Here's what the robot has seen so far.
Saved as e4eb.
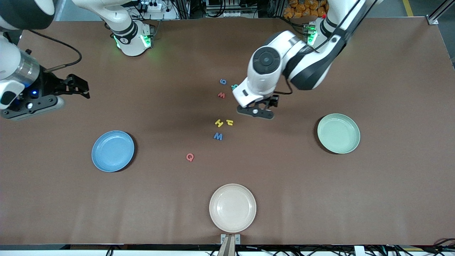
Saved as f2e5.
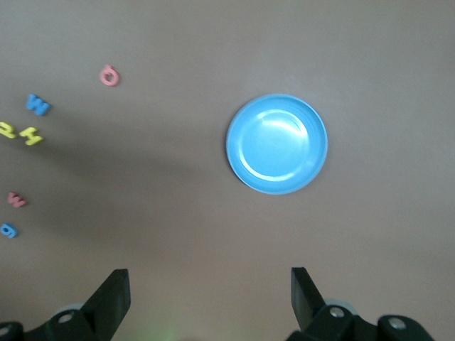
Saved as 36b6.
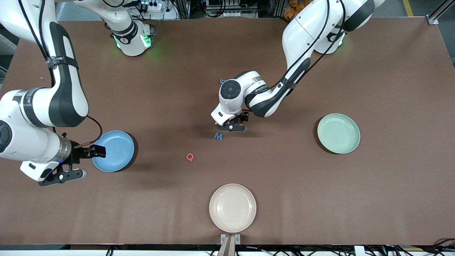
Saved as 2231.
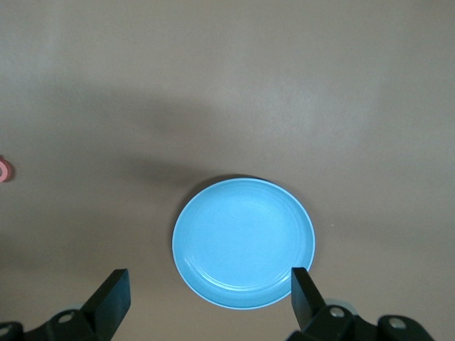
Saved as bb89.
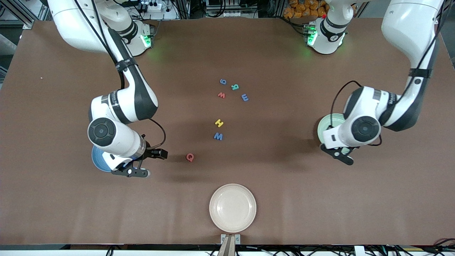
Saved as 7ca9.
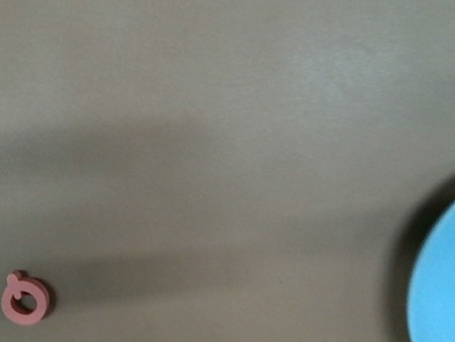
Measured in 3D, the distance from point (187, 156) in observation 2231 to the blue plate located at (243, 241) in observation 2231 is 0.148 meters.
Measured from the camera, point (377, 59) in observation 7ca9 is 0.304 meters away.
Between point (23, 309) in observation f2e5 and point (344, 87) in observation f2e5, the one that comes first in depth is point (344, 87) in observation f2e5.
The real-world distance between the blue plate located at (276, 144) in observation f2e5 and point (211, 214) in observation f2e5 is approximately 0.207 meters.
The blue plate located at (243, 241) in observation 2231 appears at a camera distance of 0.401 meters.
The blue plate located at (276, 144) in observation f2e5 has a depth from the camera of 0.563 meters.
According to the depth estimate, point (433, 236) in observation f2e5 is 0.600 meters from the camera.
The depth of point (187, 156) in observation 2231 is 0.380 meters.
